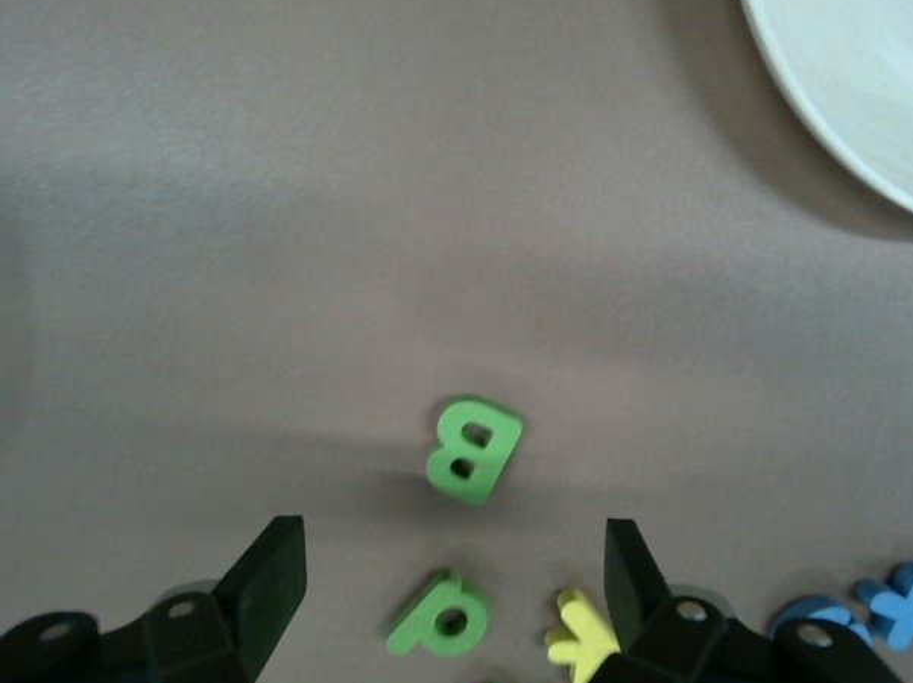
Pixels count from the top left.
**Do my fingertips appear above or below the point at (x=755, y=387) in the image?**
Below.

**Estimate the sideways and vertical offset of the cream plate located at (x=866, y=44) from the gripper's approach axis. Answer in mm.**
Right by 119 mm; up by 146 mm.

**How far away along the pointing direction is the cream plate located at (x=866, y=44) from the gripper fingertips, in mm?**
18 mm.

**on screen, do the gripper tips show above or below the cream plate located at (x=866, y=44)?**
Below.

